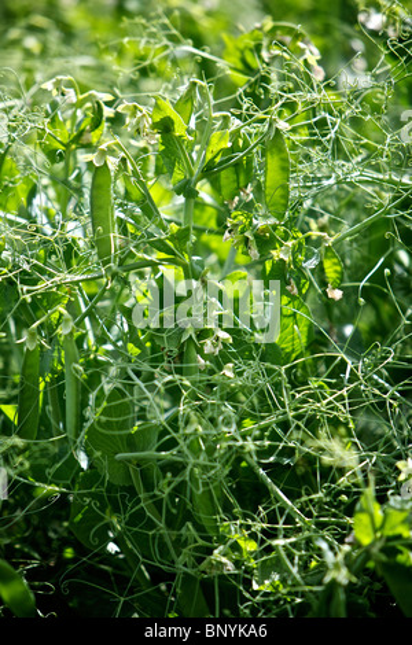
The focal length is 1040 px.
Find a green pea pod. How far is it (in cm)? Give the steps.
Location: (203, 487)
Opposite edges: (194, 430), (210, 534)
Apparent span = √((210 - 194)² + (534 - 430)²) = 105 px
Real span ≈ 7.0 cm
Depth = focal length × real span / apparent span = 1040 × 7.0 / 105 = 69.3 cm
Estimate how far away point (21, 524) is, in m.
0.791
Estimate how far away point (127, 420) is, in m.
0.717
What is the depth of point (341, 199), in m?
0.930
